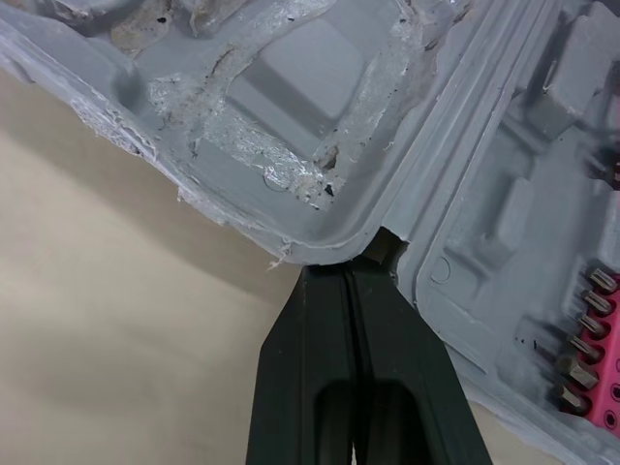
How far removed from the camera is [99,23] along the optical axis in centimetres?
8.5

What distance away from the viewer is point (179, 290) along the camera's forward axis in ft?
0.319

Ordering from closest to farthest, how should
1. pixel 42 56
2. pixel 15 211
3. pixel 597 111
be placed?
pixel 42 56, pixel 15 211, pixel 597 111

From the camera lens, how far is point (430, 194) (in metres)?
0.093

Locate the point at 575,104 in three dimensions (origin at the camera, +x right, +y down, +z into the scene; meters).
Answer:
(0.084, -0.042, 0.118)

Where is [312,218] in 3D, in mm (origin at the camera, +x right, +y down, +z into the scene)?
(1, -4, 96)

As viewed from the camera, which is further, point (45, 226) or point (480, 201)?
point (480, 201)

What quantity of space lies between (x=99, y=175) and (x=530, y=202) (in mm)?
123

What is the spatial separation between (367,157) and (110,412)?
0.286ft

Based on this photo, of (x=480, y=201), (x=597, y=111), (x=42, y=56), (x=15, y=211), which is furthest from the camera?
(x=597, y=111)

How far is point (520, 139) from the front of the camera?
126 millimetres

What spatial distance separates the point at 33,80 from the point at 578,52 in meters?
0.154

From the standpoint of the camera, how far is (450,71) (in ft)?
0.343

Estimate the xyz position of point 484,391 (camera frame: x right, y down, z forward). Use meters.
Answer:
(0.044, 0.039, 0.094)

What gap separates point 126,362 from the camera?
9.0cm

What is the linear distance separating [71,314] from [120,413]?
0.084 ft

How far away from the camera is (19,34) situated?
66 mm

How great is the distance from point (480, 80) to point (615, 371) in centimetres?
8.8

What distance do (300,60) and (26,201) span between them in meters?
0.079

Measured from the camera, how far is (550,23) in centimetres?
12.5

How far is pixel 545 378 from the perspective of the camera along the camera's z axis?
10.7 cm

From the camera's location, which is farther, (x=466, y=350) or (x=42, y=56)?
(x=466, y=350)

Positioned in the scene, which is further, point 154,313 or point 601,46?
point 601,46
